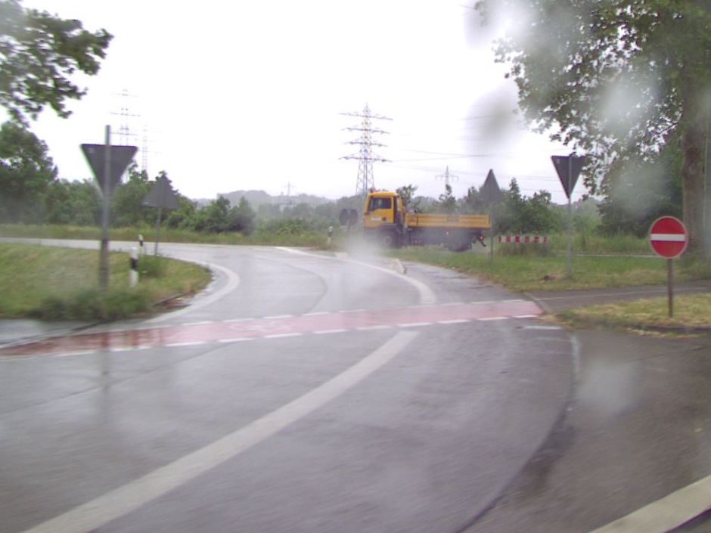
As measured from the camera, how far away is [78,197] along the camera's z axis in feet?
191

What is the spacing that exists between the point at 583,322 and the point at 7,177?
5333 cm

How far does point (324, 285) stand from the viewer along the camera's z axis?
60.2 feet

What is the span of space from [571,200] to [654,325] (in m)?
8.42

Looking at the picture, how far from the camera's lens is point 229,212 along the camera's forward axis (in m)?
50.1

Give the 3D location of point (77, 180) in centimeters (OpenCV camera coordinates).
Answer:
(-2239, -674, 6058)

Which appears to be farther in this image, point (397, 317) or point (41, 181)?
point (41, 181)

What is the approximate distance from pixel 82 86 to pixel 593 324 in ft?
33.2

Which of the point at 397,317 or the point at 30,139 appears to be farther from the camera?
the point at 30,139

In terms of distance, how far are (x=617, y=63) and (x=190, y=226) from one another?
36.9m

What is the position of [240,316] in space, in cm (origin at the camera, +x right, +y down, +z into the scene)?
(-192, 80, 1272)

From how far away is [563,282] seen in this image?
692 inches

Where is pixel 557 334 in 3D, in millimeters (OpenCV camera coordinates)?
(2654, 851, 9885)

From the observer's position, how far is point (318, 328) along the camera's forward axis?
10.9 metres

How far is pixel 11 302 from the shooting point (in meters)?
13.9

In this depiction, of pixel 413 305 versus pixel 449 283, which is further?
pixel 449 283

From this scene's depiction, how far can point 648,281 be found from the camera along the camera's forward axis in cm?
1833

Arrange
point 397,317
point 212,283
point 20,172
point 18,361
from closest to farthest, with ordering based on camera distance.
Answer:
point 18,361
point 397,317
point 212,283
point 20,172

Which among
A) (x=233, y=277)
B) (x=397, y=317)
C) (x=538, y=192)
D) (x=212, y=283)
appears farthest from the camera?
(x=538, y=192)

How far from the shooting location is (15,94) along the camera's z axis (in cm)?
1446

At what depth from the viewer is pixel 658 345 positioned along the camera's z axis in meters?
9.12

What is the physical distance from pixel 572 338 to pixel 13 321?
29.5 ft

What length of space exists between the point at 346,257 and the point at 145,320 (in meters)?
15.6
